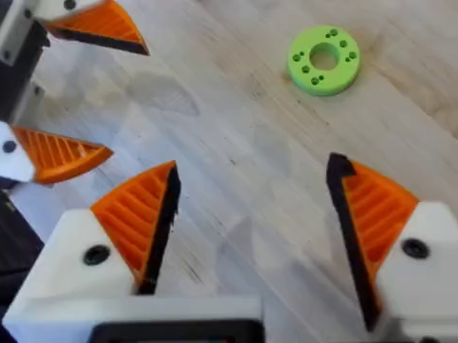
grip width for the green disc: 9 cm.
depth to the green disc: 43 cm.
